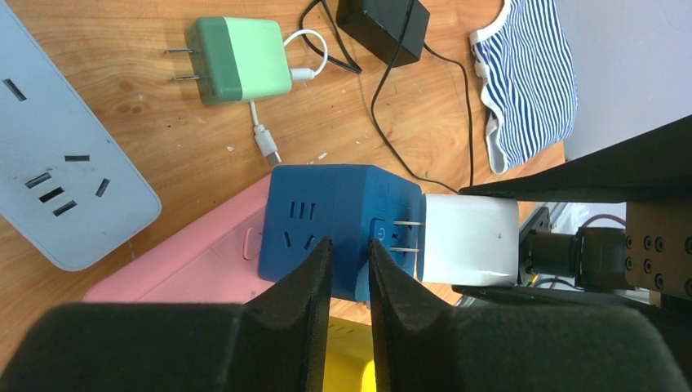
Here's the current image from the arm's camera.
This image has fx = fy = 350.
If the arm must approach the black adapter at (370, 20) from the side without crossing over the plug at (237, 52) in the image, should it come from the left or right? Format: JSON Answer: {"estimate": "right"}
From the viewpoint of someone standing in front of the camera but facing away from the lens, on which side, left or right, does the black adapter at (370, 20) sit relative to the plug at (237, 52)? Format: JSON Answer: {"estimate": "right"}
